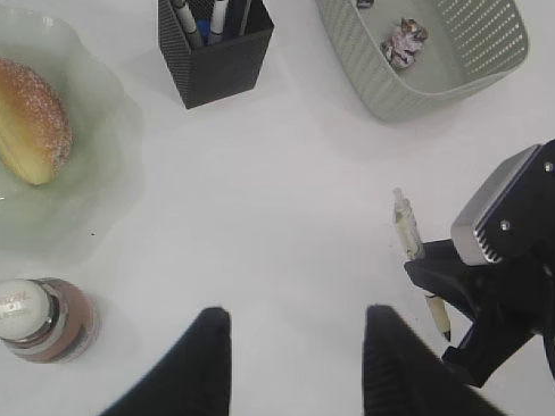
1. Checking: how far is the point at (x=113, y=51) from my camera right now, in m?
It's about 0.533m away.
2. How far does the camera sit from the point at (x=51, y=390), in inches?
Looks like 17.8in.
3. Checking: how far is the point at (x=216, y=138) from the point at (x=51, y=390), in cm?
Estimated: 25.5cm.
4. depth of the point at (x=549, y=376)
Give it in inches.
Roughly 20.9in from the viewpoint.
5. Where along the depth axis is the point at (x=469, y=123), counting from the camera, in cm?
That's 58.8cm.
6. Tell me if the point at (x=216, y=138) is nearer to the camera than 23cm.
No
